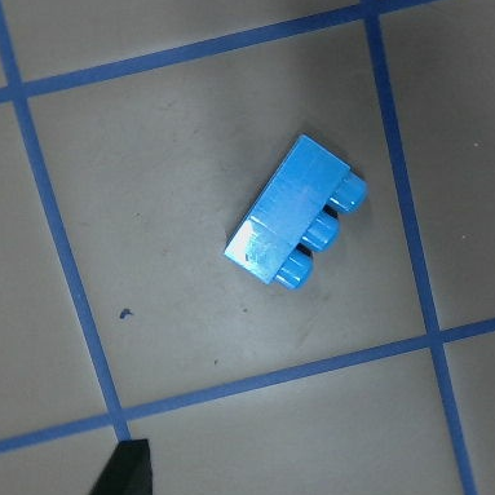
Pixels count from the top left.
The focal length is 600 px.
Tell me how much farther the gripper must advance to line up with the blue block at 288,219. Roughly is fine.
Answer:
Roughly 9 inches
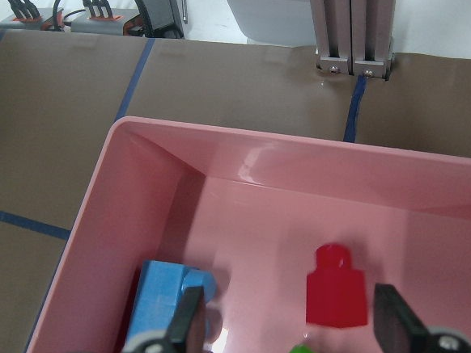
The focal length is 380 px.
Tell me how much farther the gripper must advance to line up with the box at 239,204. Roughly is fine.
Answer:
Roughly 7 inches
